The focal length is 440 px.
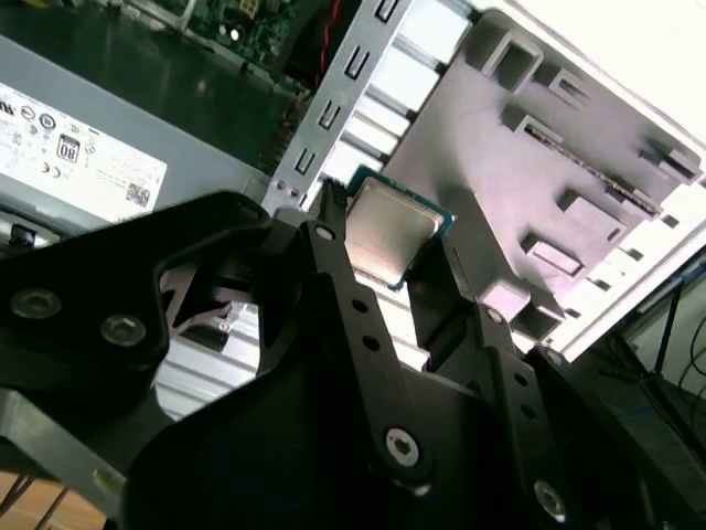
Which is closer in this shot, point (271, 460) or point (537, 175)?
point (271, 460)

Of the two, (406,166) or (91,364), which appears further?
(406,166)

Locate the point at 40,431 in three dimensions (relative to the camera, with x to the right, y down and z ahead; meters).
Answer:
(-0.045, 0.025, 0.063)

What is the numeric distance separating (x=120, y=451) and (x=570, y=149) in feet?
1.212

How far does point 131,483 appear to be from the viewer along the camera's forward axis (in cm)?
5.3

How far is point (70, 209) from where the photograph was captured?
21.2 centimetres

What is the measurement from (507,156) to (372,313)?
0.300 m

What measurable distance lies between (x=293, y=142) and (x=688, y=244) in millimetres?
397

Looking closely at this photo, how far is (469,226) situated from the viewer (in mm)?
324

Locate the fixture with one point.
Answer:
(528, 154)

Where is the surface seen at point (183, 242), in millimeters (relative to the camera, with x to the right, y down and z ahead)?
(-35, -4, 90)

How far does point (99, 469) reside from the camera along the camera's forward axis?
0.060m

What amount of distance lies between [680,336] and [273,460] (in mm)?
1688

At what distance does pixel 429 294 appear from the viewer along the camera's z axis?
14.1cm

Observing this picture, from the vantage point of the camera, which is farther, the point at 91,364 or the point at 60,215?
the point at 60,215

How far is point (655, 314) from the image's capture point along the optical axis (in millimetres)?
1293

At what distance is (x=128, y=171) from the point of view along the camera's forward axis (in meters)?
0.201

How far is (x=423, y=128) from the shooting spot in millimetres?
340
